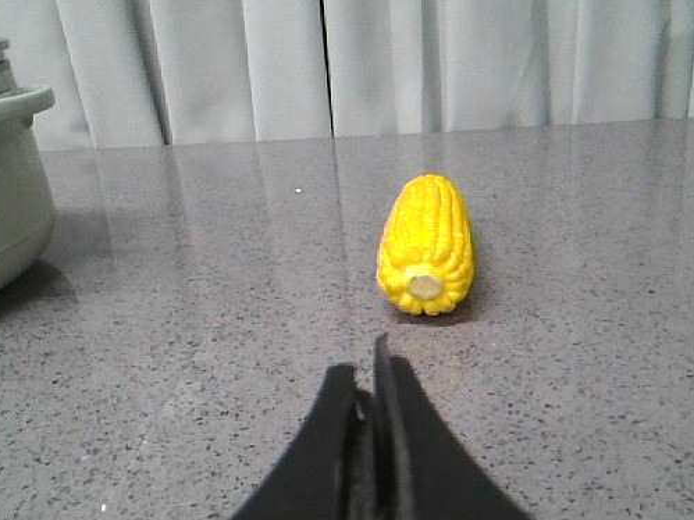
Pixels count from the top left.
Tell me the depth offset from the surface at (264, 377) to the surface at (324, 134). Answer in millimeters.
458
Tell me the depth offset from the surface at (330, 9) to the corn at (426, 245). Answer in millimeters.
-374
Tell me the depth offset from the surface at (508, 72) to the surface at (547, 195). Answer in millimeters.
-199
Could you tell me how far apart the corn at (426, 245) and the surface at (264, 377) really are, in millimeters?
103
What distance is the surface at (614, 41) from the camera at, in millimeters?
710
